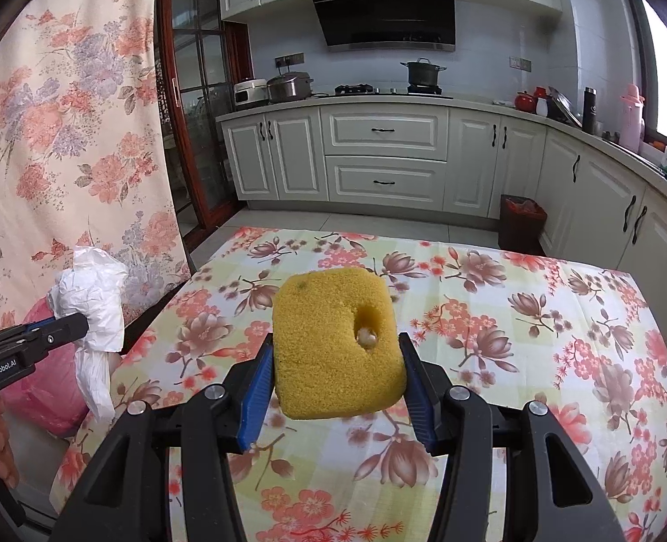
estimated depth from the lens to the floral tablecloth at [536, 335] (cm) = 25.4
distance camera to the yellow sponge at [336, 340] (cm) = 10.6
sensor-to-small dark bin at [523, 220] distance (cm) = 117.5
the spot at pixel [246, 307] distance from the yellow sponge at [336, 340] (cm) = 27.0
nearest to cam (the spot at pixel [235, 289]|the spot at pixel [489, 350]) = spot at pixel [489, 350]
